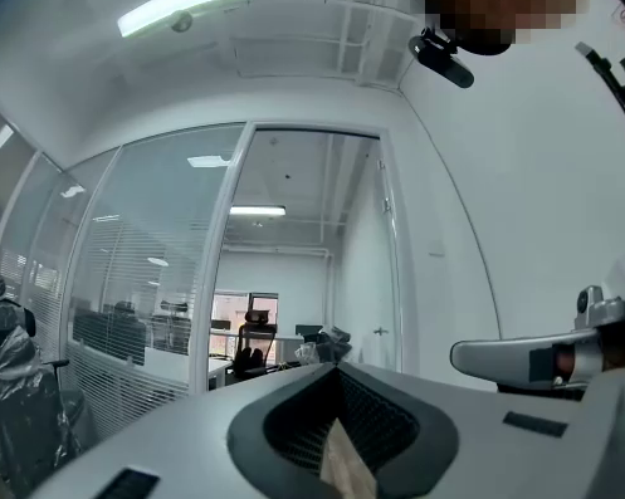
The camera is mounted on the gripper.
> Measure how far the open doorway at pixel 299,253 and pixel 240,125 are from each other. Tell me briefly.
Estimated: 3.80 meters.
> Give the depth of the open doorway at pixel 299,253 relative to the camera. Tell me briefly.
Around 4.94 meters.
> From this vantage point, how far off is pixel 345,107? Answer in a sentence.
It's 1.37 meters away.
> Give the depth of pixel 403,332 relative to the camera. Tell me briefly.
Close to 0.75 meters.
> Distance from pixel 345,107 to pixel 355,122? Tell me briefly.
Somewhere around 0.23 meters.
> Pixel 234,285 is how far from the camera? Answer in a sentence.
It's 4.85 meters away.
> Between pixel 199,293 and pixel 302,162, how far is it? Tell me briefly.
Straight line: 3.05 meters.
